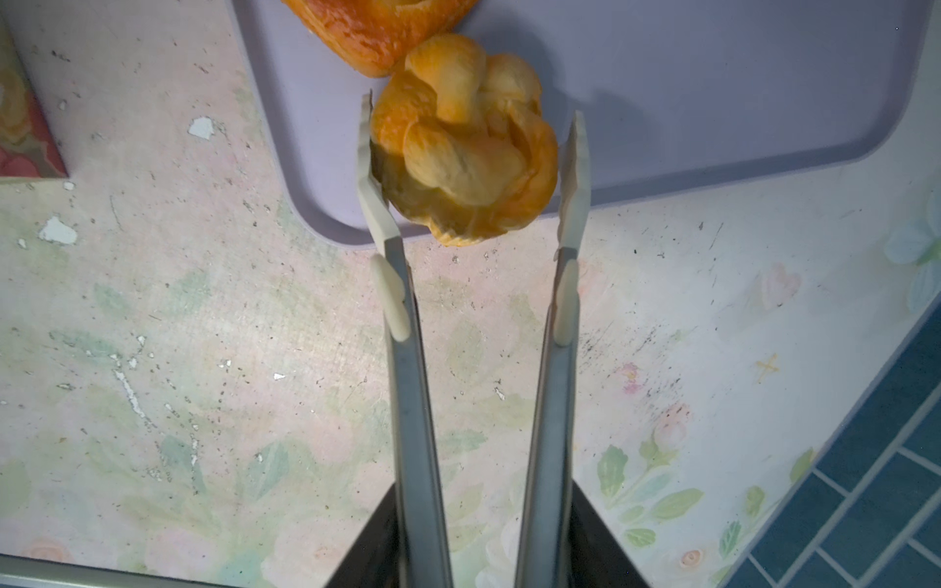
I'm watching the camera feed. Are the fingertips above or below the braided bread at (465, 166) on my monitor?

Below.

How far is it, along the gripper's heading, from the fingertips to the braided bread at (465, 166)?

70 mm.

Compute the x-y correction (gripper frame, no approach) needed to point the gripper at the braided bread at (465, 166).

Left by 3 mm / up by 76 mm.

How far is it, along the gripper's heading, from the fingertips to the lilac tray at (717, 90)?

172 mm.

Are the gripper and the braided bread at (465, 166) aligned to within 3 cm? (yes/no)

No.

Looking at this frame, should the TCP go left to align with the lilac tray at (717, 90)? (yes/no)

No.

